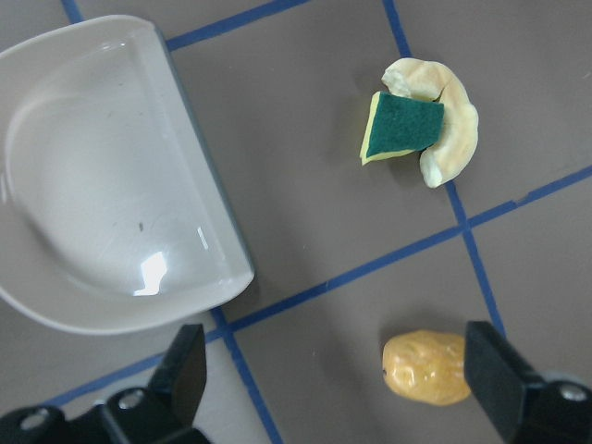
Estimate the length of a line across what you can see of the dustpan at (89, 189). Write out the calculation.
Physical size ≈ 23.5 cm
Opposite edges: (30, 38), (145, 329)
Size in pixels = √((145 − 30)² + (329 − 38)²) = 313 px
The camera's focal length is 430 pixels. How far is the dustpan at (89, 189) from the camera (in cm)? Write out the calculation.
Depth = focal length × physical size ÷ size in pixels = 430 × 23.5 ÷ 313 = 32.3 cm
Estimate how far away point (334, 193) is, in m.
0.38
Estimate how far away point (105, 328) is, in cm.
30.9
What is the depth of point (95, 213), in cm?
35.3
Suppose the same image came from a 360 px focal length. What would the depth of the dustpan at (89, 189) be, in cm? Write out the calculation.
Depth = focal length × physical size ÷ size in pixels = 360 × 23.5 ÷ 313 = 27.0 cm
